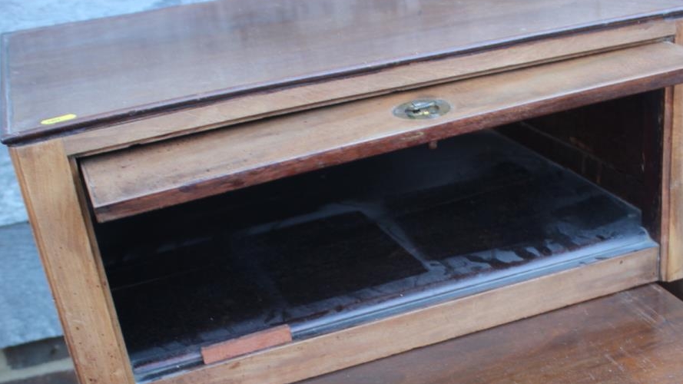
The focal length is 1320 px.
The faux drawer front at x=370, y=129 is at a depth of 85 centimeters.
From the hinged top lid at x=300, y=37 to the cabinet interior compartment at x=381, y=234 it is 18 centimeters.
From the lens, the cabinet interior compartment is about 109 centimeters away.
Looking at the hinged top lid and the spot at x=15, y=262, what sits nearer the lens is the hinged top lid.
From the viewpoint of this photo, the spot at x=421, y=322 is 97 centimeters away.
